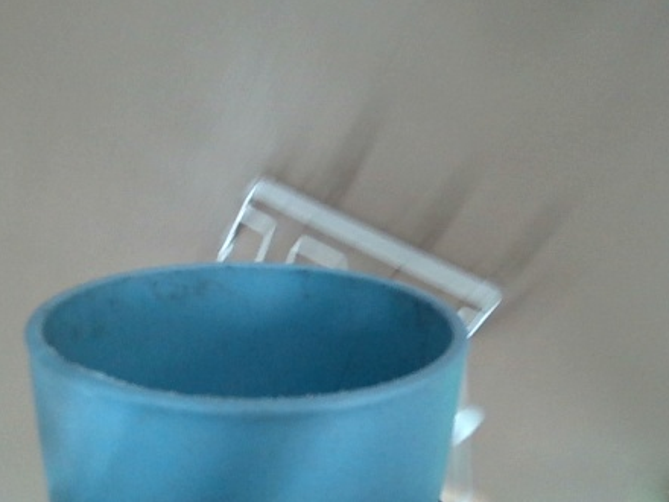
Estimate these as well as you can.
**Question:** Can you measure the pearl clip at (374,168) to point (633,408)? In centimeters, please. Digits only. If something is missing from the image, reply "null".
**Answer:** null

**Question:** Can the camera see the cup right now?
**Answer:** yes

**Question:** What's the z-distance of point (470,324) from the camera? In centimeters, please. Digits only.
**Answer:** 52

